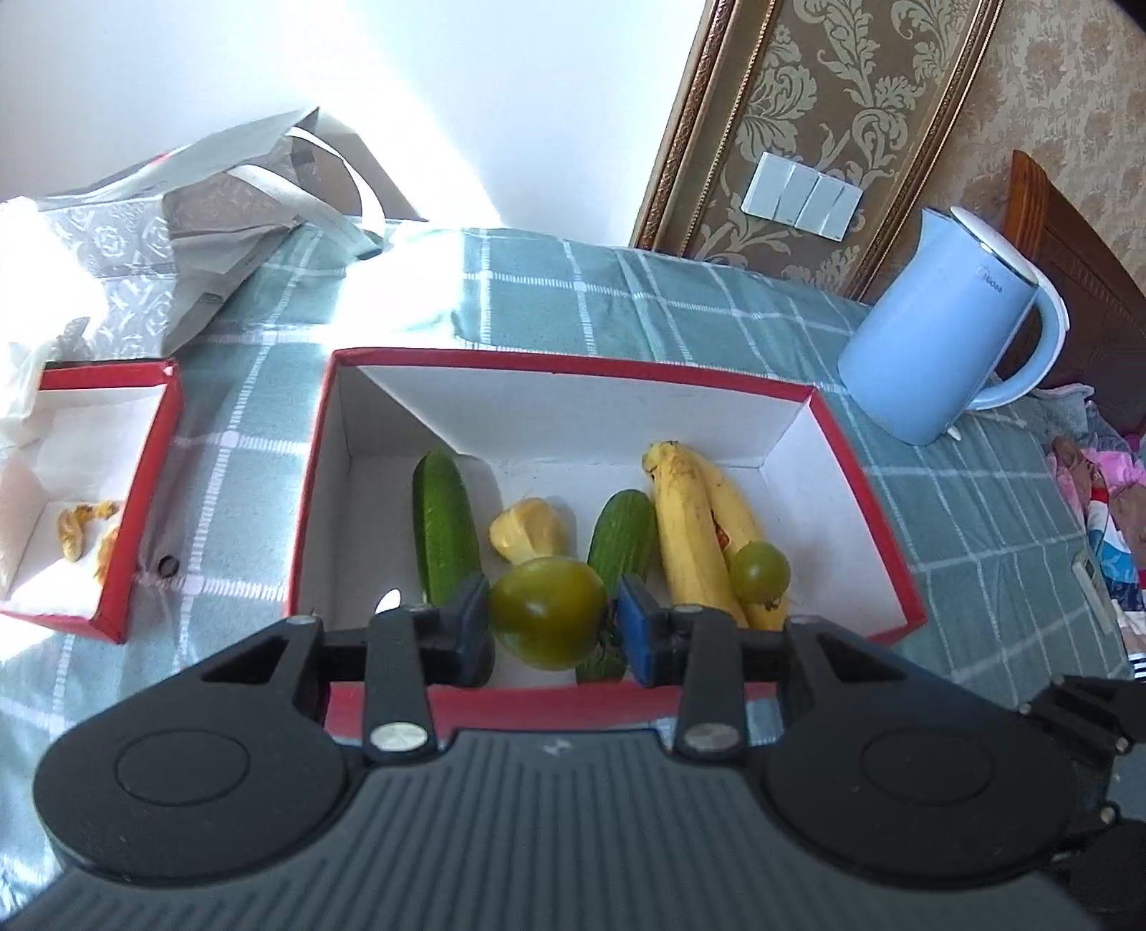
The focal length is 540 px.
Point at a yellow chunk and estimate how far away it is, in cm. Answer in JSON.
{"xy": [527, 531], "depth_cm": 28.7}
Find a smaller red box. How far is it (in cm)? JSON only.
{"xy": [127, 524], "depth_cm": 23.3}
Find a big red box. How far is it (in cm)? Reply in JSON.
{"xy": [853, 495], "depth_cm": 29.3}
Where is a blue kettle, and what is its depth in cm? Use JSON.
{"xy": [939, 337], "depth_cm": 40.6}
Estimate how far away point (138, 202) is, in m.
0.250
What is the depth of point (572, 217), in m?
0.697
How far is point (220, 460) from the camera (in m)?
0.303
